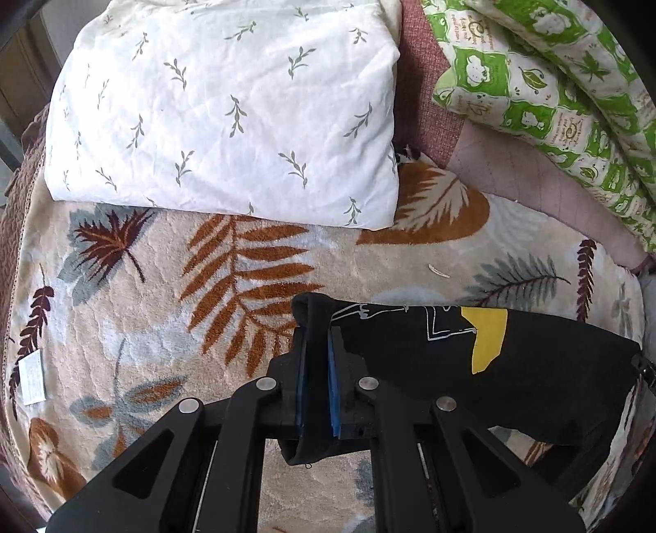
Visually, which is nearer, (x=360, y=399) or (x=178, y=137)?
(x=360, y=399)

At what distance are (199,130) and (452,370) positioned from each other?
9.44 inches

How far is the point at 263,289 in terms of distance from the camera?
0.199m

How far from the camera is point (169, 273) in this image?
194 millimetres

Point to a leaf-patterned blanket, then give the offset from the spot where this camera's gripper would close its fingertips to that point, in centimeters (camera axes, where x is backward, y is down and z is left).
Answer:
(144, 328), offset (-4.5, 1.6, 14.6)

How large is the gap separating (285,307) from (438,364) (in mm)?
122

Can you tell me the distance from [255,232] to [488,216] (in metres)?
0.275

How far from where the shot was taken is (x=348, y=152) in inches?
6.34

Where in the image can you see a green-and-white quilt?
[554, 82]

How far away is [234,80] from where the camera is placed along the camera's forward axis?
12.5 centimetres

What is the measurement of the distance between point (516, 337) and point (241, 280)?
0.794 feet

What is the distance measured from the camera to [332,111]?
14.3 centimetres

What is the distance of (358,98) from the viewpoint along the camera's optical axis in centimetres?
13.9

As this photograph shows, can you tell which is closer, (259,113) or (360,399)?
(360,399)

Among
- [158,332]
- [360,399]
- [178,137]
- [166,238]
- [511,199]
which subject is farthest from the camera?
[511,199]

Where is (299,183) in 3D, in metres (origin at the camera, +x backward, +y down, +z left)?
(-0.168, -0.060, 0.011)

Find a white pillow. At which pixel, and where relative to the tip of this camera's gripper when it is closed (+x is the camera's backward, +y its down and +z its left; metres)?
[226, 111], offset (-0.001, -0.136, 0.057)

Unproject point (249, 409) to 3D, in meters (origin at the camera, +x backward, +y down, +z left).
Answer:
(-0.063, 0.041, 0.019)

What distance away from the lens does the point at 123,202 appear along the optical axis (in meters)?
0.157

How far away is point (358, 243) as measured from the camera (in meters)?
0.224
